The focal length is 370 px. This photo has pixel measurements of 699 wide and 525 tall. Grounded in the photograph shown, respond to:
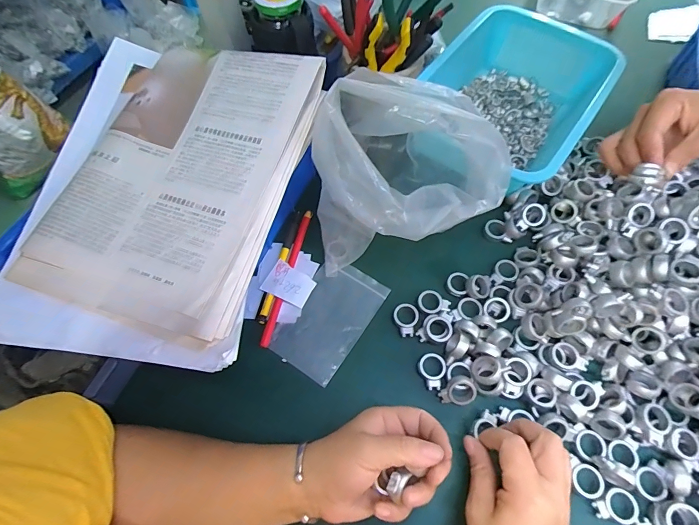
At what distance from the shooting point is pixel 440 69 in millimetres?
479

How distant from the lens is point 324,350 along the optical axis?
0.382 meters

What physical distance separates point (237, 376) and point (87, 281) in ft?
0.522

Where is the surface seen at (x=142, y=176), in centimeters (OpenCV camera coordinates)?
(-19.9, -8.3, 35.5)

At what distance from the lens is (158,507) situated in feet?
0.927

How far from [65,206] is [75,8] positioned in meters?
1.799

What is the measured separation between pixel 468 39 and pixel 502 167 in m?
0.248

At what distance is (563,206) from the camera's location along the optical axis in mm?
423

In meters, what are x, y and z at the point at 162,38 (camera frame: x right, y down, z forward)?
(-0.830, -0.993, 1.641)

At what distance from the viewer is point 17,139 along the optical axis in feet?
6.220

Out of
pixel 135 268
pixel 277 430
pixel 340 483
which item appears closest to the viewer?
pixel 340 483

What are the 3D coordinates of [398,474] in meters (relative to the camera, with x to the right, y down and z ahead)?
(0.036, 0.155, 0.272)

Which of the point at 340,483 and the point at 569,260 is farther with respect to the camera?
the point at 569,260

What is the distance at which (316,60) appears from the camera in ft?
1.143

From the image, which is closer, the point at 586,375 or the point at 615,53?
the point at 586,375

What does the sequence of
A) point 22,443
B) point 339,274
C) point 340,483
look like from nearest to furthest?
point 22,443 → point 340,483 → point 339,274

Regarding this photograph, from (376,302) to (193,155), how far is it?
0.236 m

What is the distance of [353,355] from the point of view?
37.9cm

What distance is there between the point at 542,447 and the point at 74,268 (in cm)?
42.2

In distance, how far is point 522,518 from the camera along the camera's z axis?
0.837 feet

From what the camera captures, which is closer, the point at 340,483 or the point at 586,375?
the point at 340,483

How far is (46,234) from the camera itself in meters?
0.336
